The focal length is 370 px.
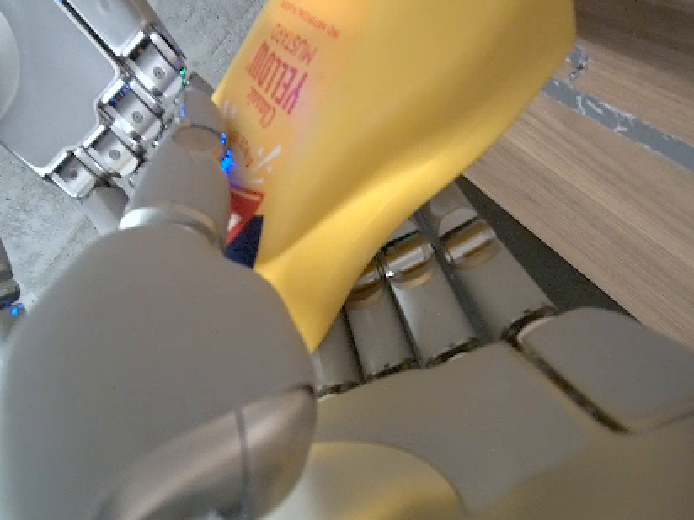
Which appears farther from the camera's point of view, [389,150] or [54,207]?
[54,207]

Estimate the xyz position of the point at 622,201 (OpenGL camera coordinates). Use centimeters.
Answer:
(19.2, 3.7, -26.9)

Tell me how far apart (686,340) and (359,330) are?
1.255 ft

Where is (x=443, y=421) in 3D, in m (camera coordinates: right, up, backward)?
(0.016, -0.025, -0.062)

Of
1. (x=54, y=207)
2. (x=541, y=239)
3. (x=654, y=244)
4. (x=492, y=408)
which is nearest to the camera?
(x=492, y=408)

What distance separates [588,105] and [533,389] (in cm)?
22.4

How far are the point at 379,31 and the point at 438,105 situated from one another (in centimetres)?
1.9

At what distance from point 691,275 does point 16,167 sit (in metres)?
0.919

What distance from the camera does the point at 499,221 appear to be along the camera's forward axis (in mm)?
514

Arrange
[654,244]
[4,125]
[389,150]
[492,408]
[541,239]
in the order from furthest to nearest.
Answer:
[541,239] → [654,244] → [4,125] → [389,150] → [492,408]

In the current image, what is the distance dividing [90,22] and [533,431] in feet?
0.672

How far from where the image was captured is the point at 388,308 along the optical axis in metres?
0.103

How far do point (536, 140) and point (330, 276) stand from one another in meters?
0.280

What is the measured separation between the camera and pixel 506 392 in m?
0.064

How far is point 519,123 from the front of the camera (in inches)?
12.30

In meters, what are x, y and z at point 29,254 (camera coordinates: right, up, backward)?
(-0.642, 0.008, -0.745)

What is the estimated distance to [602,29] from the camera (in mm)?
185

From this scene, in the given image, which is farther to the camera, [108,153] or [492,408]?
[108,153]

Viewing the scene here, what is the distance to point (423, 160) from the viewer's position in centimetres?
9.0

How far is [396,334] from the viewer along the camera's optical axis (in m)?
0.099

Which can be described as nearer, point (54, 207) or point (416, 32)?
point (416, 32)

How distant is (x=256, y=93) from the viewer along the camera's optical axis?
0.345ft

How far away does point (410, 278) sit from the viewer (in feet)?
0.335
